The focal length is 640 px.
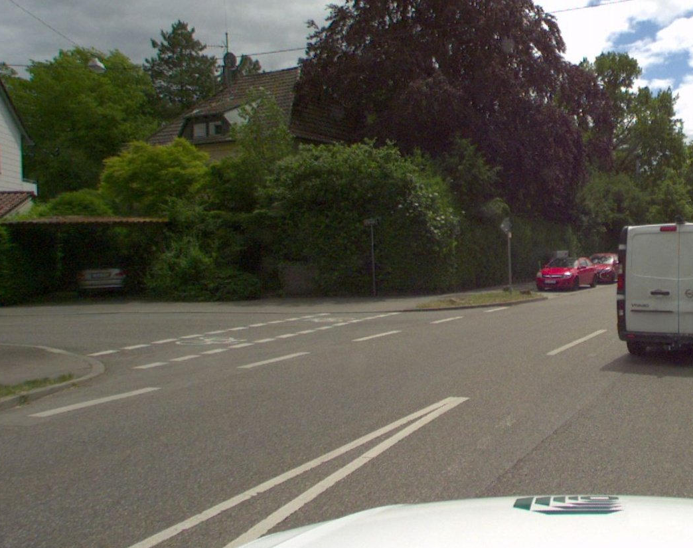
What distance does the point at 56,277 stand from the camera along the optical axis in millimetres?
28667

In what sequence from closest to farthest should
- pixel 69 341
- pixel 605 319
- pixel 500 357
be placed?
pixel 500 357, pixel 605 319, pixel 69 341

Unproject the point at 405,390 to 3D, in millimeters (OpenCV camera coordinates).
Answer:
(713, 1307, 7530)

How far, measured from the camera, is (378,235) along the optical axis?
24627 millimetres

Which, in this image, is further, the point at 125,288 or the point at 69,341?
the point at 125,288

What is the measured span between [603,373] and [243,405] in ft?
13.6

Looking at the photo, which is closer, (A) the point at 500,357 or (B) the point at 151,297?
(A) the point at 500,357

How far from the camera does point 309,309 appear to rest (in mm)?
21072

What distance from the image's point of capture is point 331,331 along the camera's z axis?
607 inches

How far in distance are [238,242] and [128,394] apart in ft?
54.0

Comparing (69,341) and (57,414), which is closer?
(57,414)

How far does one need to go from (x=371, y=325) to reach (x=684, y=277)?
9.11 metres

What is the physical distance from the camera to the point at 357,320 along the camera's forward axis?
17409mm

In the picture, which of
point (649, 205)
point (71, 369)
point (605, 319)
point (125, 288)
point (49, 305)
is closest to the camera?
point (71, 369)

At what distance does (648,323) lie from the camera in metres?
8.11

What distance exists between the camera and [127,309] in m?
22.8

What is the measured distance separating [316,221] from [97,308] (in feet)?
22.9

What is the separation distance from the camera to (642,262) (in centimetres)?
813

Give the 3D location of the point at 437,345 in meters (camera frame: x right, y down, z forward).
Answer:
(1.62, 1.24, 11.42)

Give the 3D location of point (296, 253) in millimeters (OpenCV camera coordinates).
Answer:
(-1470, -740, 24726)

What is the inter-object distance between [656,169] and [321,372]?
51.1 meters

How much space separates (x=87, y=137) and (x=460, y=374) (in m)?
48.2

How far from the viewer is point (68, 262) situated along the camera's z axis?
29.9 meters
